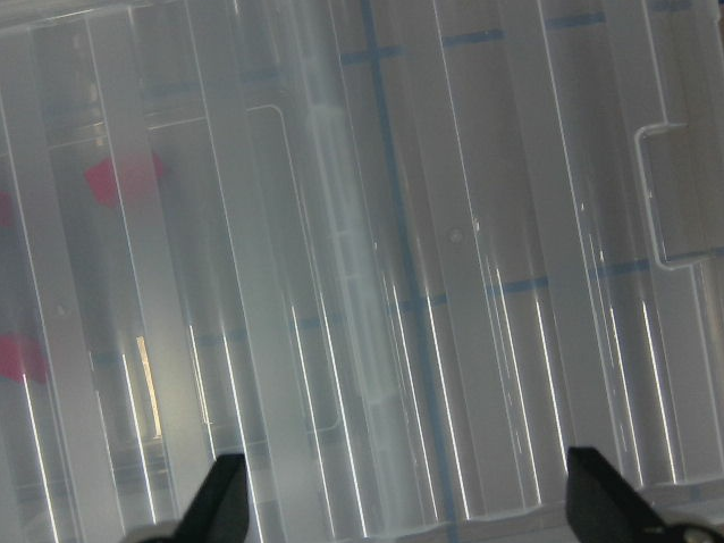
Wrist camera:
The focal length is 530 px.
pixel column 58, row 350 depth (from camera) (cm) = 50
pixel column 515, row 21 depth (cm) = 50
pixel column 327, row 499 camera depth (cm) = 50
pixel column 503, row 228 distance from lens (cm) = 50
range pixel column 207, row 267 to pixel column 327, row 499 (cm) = 25
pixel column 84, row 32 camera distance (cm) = 49
